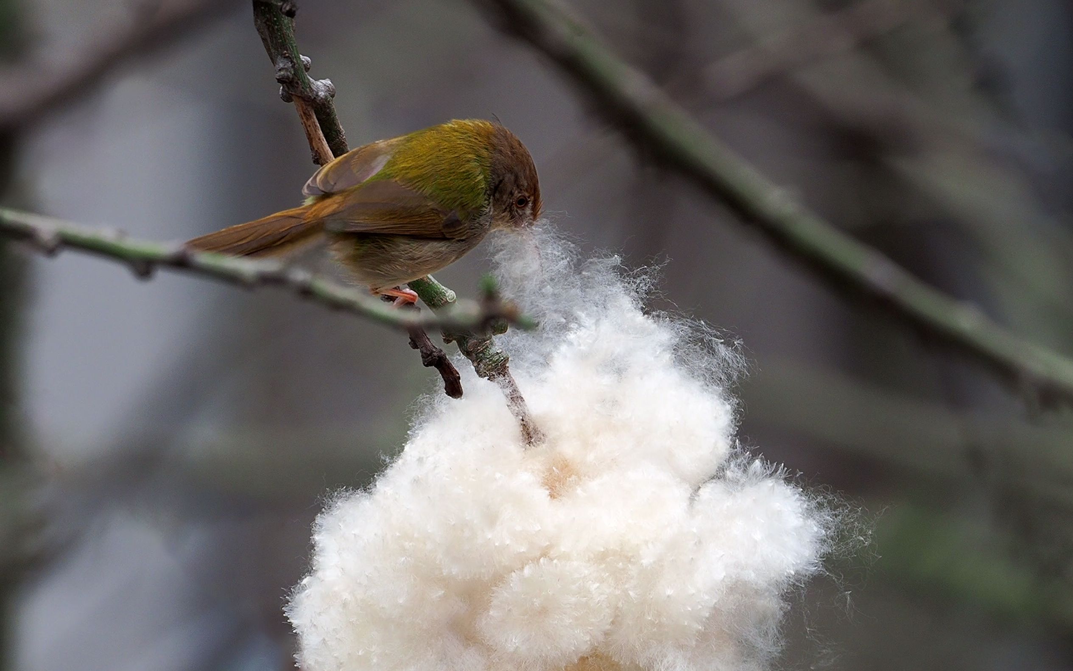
depth from camera for pixel [537, 266]
Give it in centimeters.
=> 37.7 centimetres.
Of pixel [440, 414] and pixel [63, 237], which one is farther from the camera?
=> Pixel [440, 414].
Can you tell how far the small green bird is from the camera (centimeters)?
=> 39.4 centimetres.
